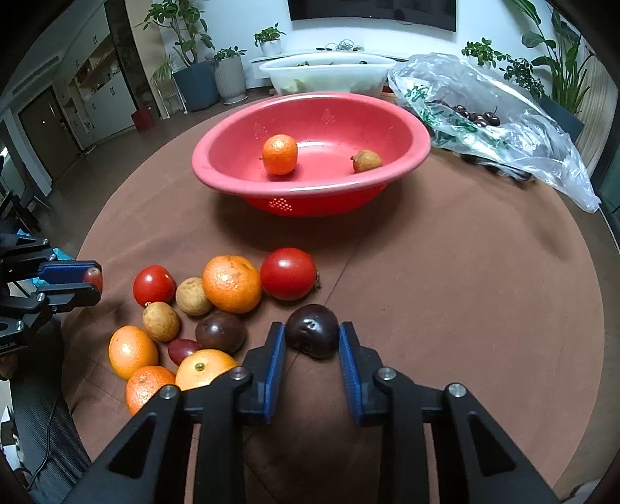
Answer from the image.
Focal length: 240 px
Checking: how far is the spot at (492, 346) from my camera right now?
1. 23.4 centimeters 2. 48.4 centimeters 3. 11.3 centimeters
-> 3
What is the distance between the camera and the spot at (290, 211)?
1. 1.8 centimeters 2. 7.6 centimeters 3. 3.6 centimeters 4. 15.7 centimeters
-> 4
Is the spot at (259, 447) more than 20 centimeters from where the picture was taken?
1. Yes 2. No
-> 2
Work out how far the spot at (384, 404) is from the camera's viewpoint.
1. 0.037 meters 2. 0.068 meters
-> 2
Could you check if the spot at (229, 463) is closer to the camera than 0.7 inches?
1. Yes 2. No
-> 2
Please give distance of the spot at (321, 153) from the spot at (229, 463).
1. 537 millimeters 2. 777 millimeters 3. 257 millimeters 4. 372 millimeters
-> 3
